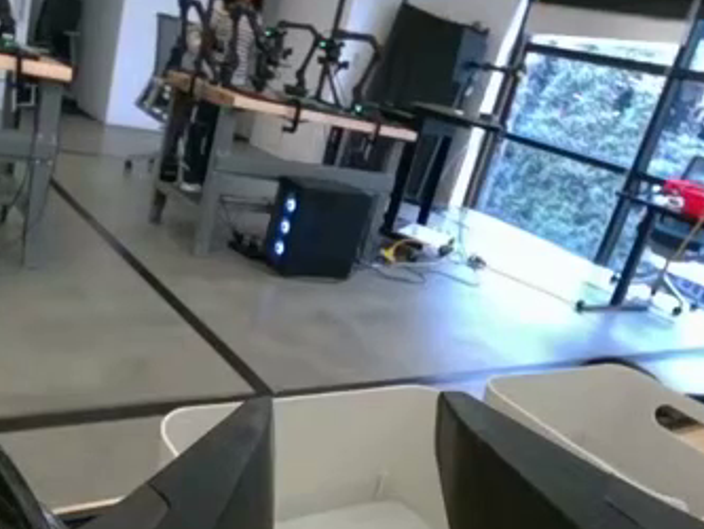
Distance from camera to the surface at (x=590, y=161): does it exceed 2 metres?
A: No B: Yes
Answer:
B
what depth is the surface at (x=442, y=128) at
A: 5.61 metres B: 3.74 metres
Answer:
B
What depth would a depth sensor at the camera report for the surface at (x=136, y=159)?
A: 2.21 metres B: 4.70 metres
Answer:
B
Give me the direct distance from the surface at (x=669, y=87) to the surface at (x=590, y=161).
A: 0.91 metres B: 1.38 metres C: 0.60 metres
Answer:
C
